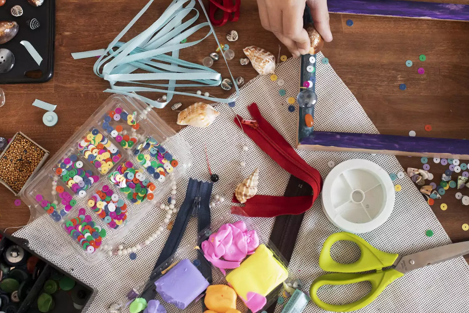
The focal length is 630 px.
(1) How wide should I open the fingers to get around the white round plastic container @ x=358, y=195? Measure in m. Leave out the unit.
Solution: 0.079
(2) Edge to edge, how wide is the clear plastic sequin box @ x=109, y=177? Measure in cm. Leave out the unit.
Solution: 11.9
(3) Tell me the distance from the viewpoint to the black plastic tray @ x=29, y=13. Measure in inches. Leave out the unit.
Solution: 27.7
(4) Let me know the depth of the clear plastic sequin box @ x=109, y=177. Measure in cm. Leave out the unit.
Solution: 68.0
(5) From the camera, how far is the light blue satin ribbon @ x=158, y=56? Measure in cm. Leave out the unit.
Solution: 69.8
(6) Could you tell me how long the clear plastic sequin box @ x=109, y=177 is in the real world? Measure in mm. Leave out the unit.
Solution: 167
